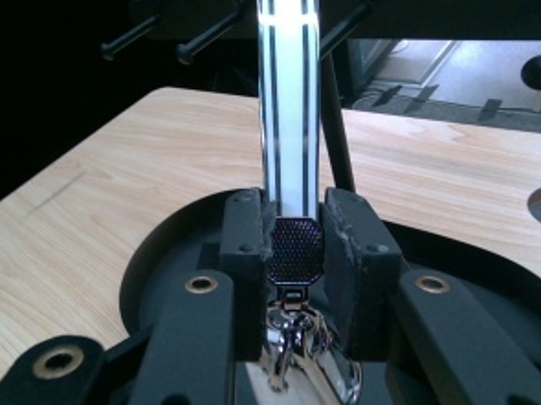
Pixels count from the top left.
Query: Point to a keychain strap, then give the depth in m.
Result: x=288, y=92, 0.096m
Query: For this photo, is the surface at x=109, y=94 or the surface at x=444, y=283 closer to the camera?
Result: The surface at x=444, y=283.
Query: depth from camera for the surface at x=411, y=398
Result: 0.068m.
